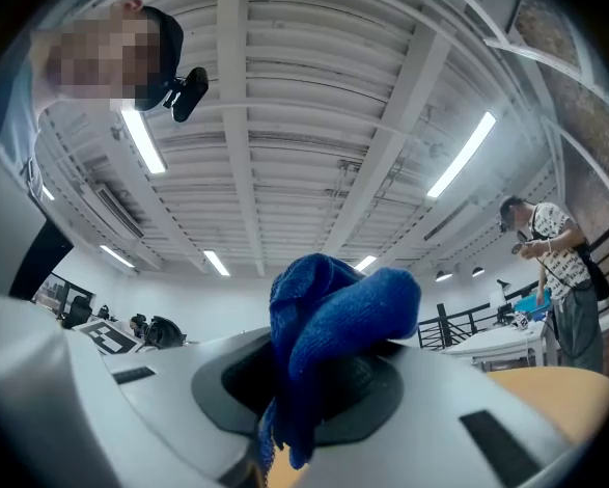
From this vantage point, how far off is the spot at pixel 391,253? Round it. Don't use digits. Answer: three hundred sixty-four centimetres
If you measured from the camera, how much farther would the spot at pixel 280,166 be than the spot at pixel 270,138? Round it. Don't use digits. Answer: thirty-two centimetres
How far is the spot at pixel 291,232 from the spot at pixel 198,154? Round it. Don't use digits. Answer: one hundred ninety-eight centimetres
How far does the spot at pixel 291,232 lie from the point of view of this shot? Round it. Don't use digits. Answer: three hundred centimetres
Tell me how far into the scene the spot at pixel 198,154 sits, measured from the camera. Round it. Don't use digits. Answer: one hundred fifty-five centimetres
Please compare the spot at pixel 372,110 and the spot at pixel 194,249 and say which is nearer to the camera. Answer: the spot at pixel 372,110
Find the real distance, not the image one, between the spot at pixel 194,249 and the spot at pixel 372,110. Round it. Don't use digits. Answer: four hundred thirteen centimetres
